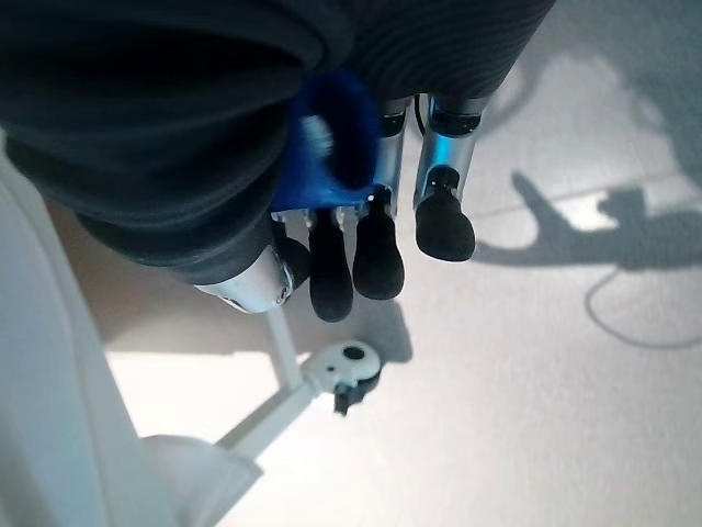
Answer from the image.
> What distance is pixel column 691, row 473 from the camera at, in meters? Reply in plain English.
Seen from the camera, pixel column 691, row 473 lies at a depth of 0.409 m.
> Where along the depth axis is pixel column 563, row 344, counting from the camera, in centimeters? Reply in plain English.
From where the picture was taken, pixel column 563, row 344 is about 43.7 cm away.
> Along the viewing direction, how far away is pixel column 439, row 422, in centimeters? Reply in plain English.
From the viewpoint of this photo, pixel column 439, row 422 is 56.4 cm away.
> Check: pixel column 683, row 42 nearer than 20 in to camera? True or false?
true
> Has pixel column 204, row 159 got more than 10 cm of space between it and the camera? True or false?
false
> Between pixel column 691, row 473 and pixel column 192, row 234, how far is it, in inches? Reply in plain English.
Taking depth into account, pixel column 192, row 234 and pixel column 691, row 473 are 24.4 in apart.
